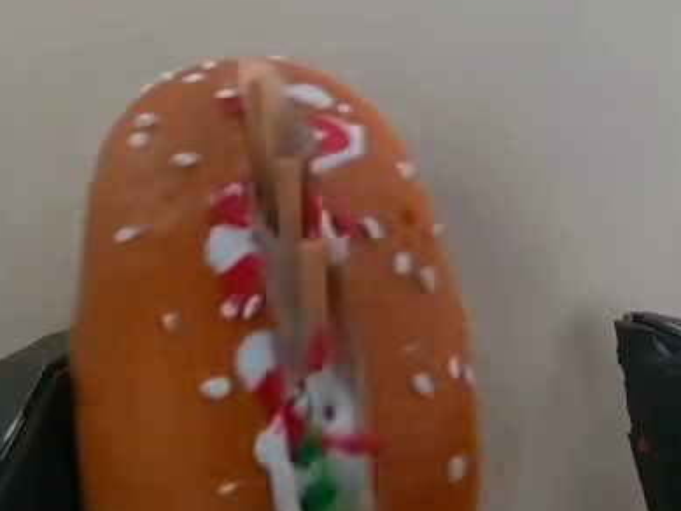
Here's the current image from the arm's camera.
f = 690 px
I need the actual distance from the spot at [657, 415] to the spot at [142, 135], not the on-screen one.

Around 7.0 centimeters

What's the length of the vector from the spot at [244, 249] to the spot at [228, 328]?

Around 0.8 centimeters

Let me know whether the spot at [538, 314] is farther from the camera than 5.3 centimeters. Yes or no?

Yes

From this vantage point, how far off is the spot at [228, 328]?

Around 6.5 centimeters

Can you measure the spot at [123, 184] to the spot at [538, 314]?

Around 7.0 centimeters

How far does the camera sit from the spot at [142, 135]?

Around 7.7 centimeters

